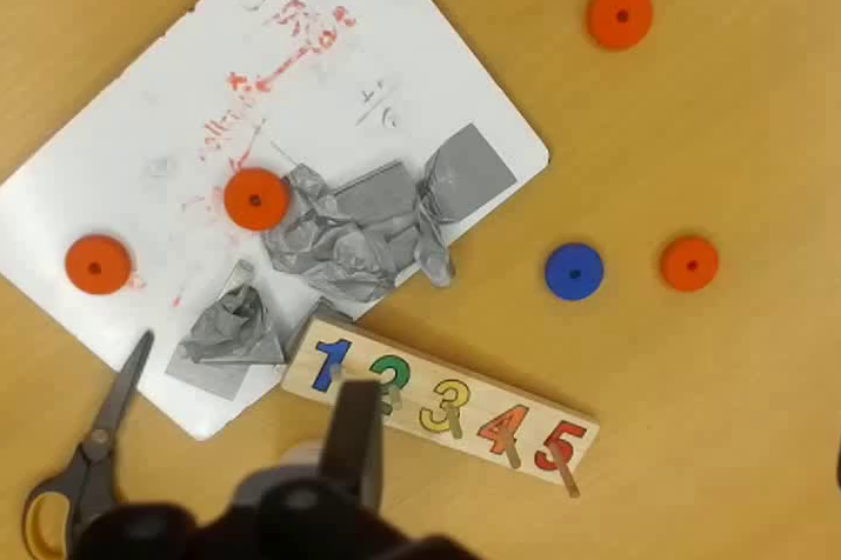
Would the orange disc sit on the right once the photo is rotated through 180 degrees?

yes

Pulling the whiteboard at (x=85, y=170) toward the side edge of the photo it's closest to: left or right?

left

